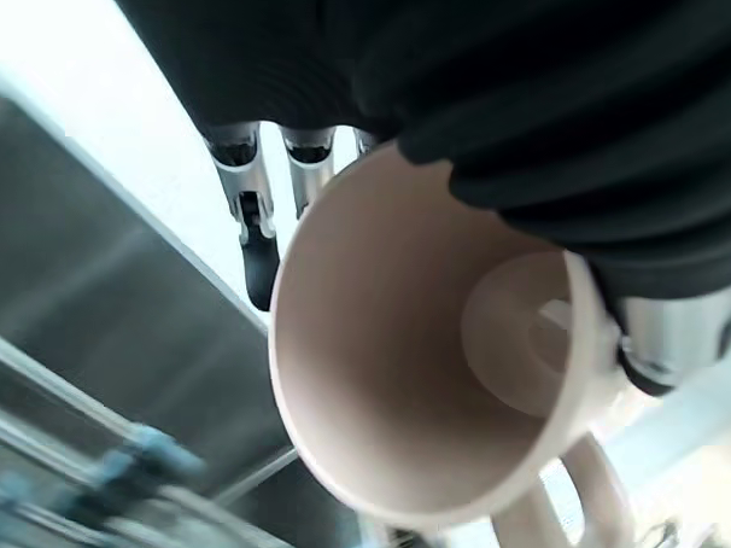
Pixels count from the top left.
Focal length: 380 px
depth of the spot at pixel column 350, row 240 - 0.12 m
the spot at pixel column 440, row 53 observed depth - 0.05 m
the spot at pixel column 168, row 489 or the spot at pixel column 22, row 91 farther away - The spot at pixel column 22, row 91
deeper object, the spot at pixel column 390, row 409 vs the spot at pixel column 325, row 70 - The spot at pixel column 390, row 409
the spot at pixel column 661, row 121 depth from viewpoint - 0.04 m
